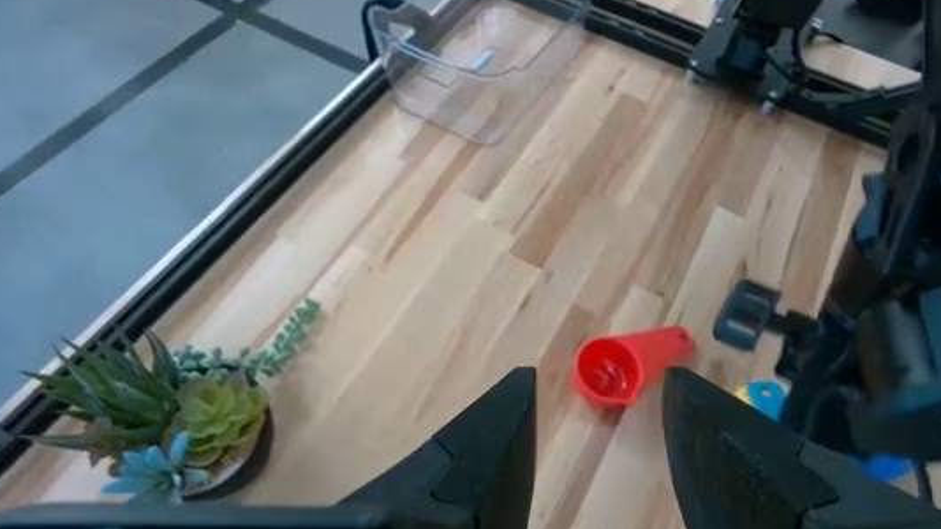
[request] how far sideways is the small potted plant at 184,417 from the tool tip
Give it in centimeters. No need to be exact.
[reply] Left by 27 centimeters.
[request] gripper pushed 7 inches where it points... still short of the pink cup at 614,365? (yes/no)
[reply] Yes.
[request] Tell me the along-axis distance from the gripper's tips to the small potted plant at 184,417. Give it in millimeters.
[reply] 239 millimeters.
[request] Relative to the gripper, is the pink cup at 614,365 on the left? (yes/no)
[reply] No.
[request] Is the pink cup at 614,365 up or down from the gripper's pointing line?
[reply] Down.
